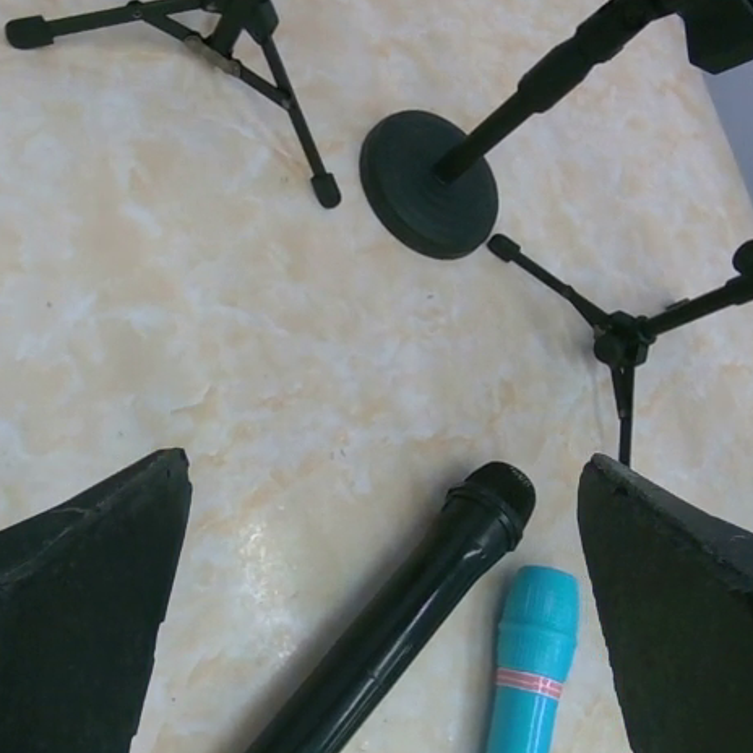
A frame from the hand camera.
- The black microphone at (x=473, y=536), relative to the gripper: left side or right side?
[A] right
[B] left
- [A] right
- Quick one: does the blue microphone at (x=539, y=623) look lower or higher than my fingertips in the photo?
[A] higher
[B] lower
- [B] lower
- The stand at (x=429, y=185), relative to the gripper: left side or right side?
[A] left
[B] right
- [B] right
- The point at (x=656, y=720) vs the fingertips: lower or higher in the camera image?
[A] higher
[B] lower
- [B] lower
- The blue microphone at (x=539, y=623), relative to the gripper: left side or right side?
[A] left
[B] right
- [B] right
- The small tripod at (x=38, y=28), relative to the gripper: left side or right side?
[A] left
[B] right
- [A] left
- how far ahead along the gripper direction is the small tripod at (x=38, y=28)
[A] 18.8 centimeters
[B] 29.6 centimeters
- [B] 29.6 centimeters
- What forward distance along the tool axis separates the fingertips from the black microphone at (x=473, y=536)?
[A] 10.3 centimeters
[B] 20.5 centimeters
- [A] 10.3 centimeters
